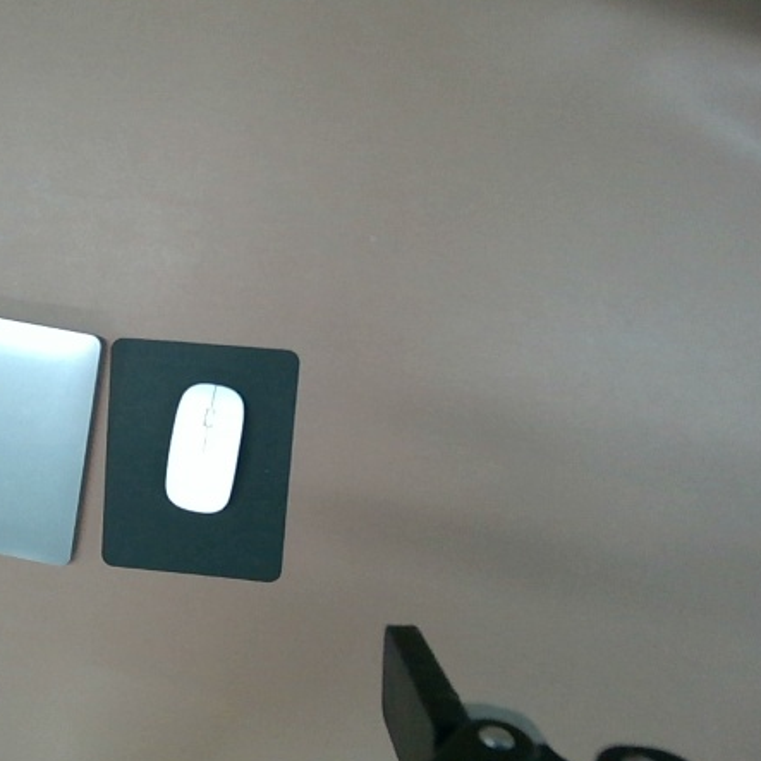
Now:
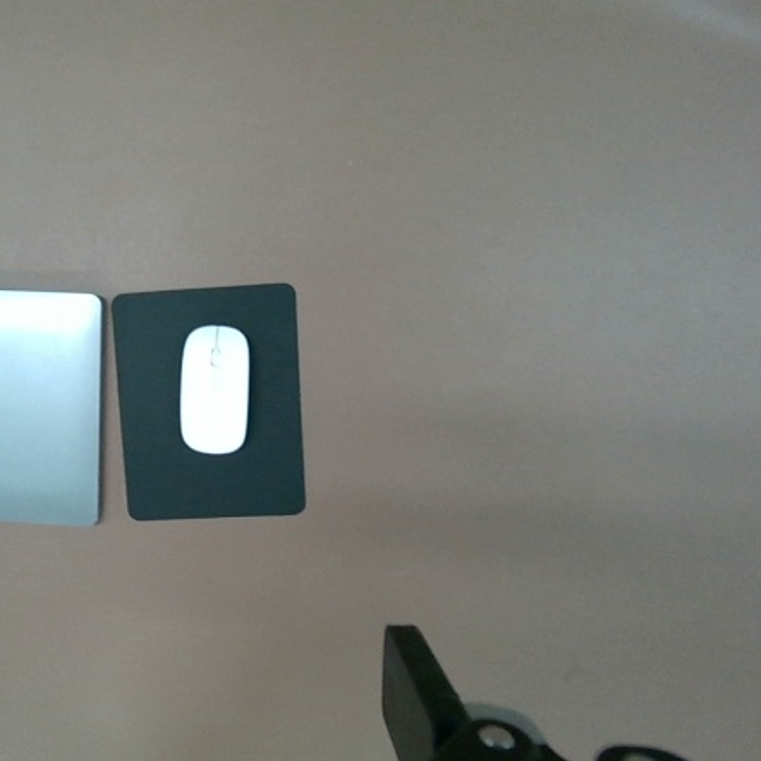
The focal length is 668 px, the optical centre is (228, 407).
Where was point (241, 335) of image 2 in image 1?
[238, 398]
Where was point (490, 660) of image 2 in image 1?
hidden
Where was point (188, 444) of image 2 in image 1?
[170, 498]
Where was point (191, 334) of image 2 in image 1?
[188, 389]
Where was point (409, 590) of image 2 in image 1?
[374, 671]
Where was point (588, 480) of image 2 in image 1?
[569, 587]
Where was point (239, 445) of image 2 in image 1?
[222, 507]
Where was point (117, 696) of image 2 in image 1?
[68, 736]
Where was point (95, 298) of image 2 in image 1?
[95, 339]
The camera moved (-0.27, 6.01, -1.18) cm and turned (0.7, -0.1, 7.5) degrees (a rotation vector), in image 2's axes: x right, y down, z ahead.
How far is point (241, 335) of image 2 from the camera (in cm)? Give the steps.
Match in image 1: (238, 398)
Lens distortion: small
Corrected for the turn = (238, 398) rotated by (-0.7, 0.1, -7.5) degrees = (238, 405)
Shift in y = 405 − 335 = 70 px
Pixels from centre = 405 − 407 = -2 px
Depth = (focal length × move down − pixels from centre × move ahead) ÷ shift = (668 × 6.01 − (-2) × (-1.18)) ÷ 70 = (4014.68 − 2.36) ÷ 70 = 4012.32 ÷ 70 = 57.3 cm
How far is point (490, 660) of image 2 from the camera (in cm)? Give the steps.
Match in image 1: hidden, so can't triangulate
Depth ≈ 61.6 cm
